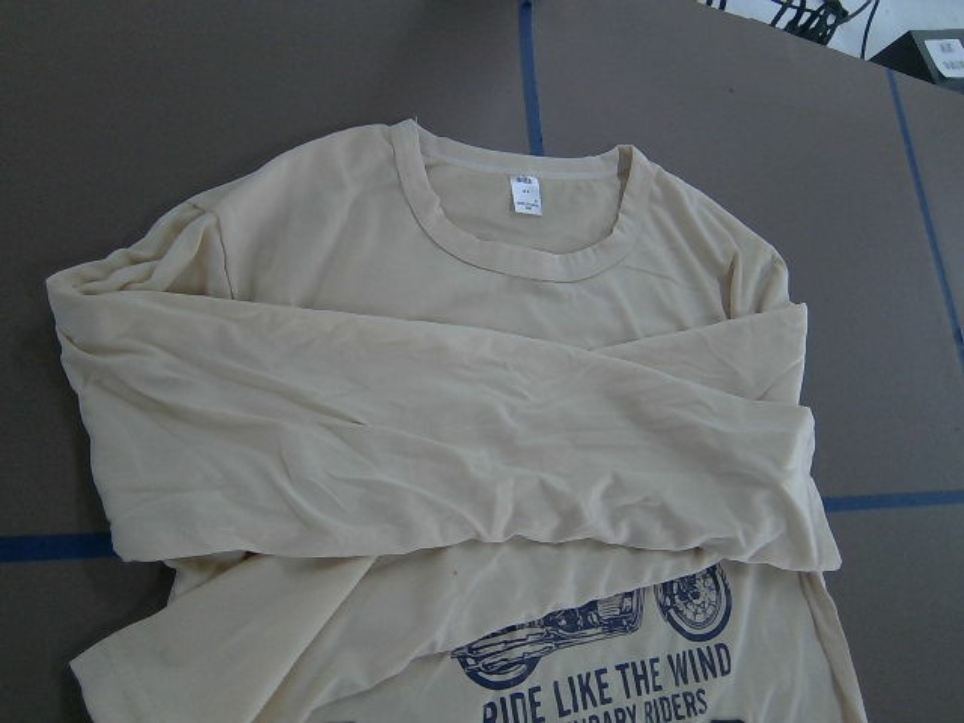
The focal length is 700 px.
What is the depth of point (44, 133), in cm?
32.3
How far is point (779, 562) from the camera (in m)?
0.416
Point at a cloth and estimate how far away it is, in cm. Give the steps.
Location: (410, 417)
Edge pixels: (85, 422), (812, 420)
Size in pixels = sqrt((812 - 85)^2 + (422 - 420)^2) = 727 px
True size: about 39.6 cm
Depth = focal length * true size / size in pixels = 700 * 39.6 / 727 = 38.1 cm
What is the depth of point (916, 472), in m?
0.518
